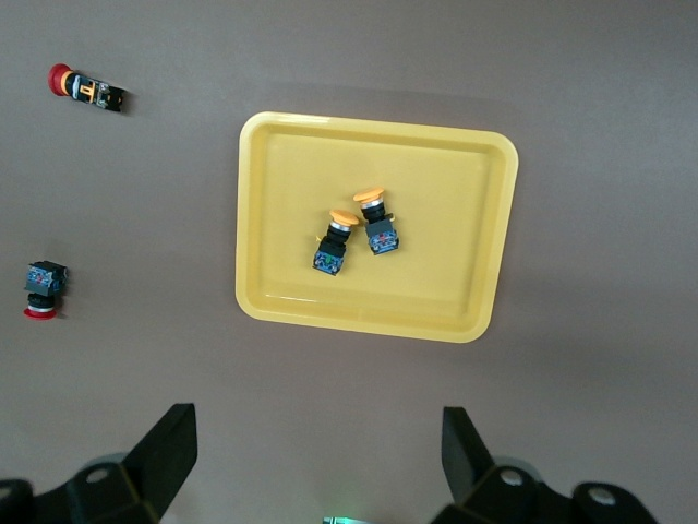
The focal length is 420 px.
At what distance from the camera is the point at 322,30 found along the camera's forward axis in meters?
0.500

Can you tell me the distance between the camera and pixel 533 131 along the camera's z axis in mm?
506

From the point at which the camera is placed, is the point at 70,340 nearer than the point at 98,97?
No

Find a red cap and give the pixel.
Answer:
(85, 87)

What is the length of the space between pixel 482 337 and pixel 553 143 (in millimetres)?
263

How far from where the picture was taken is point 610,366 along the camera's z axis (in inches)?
22.30

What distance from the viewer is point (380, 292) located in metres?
0.570

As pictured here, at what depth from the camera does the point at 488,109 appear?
1.655 feet

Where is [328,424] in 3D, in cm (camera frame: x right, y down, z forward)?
(-3.4, 23.8, 62.5)

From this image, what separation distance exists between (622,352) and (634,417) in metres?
0.102

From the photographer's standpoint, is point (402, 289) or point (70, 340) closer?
point (402, 289)

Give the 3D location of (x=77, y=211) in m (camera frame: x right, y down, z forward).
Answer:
(-0.380, -0.073, 0.581)

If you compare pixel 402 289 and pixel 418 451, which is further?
pixel 418 451

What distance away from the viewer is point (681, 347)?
552 mm

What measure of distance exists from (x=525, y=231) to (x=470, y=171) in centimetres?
10.4

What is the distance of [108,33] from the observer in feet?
1.711

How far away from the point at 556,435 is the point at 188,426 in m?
0.602

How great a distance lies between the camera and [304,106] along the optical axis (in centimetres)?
52.2
